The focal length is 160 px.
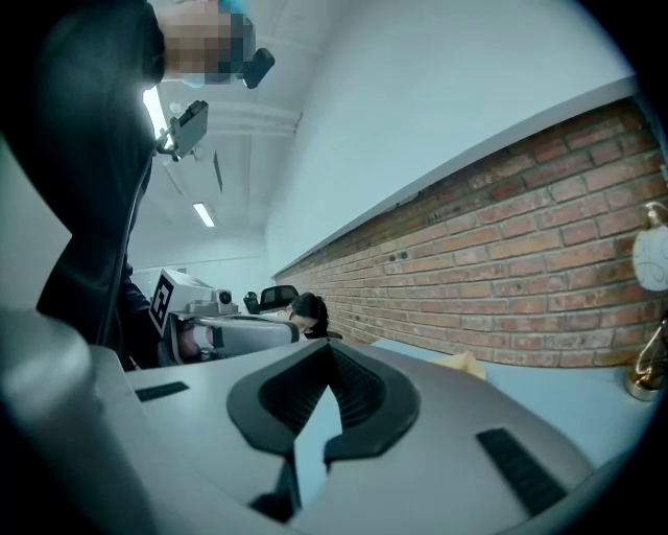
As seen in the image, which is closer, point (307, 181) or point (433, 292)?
point (433, 292)

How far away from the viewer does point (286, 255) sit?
2188mm

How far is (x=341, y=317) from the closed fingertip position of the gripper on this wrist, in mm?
1235

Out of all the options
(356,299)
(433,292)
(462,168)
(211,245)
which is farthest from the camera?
(211,245)

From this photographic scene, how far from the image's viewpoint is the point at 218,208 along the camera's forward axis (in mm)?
3144

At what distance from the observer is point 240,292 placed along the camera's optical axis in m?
3.861

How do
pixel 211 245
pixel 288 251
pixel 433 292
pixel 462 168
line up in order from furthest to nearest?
pixel 211 245 → pixel 288 251 → pixel 433 292 → pixel 462 168

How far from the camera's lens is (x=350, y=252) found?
1080 millimetres

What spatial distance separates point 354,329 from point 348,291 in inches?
11.79

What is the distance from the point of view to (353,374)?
0.081 m

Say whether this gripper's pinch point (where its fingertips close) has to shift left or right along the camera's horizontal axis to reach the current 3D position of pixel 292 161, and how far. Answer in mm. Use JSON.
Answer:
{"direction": "left", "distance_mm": 434}

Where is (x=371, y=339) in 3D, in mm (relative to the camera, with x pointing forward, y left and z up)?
(957, -261, -501)

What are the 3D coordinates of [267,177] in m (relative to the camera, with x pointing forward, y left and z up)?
(2.538, 1.160, 1.567)

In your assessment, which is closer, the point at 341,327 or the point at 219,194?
the point at 341,327

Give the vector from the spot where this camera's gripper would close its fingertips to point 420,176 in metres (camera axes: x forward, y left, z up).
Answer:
(0.333, -0.301, 0.341)

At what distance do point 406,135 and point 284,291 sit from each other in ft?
4.662

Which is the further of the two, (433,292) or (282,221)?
(282,221)

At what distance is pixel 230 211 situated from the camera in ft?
11.235

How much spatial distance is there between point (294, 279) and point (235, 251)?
2.586m

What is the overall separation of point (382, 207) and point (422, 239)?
8.89 inches

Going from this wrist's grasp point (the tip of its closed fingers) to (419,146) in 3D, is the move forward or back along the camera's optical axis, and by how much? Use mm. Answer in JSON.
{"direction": "forward", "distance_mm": 309}

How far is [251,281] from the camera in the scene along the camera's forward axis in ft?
13.238

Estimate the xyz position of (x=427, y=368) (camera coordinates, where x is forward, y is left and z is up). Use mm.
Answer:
(66, -51, -56)

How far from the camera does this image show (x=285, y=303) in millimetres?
1391

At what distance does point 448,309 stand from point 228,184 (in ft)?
11.667

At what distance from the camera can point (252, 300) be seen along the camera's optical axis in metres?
2.828

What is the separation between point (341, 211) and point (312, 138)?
31.99 inches
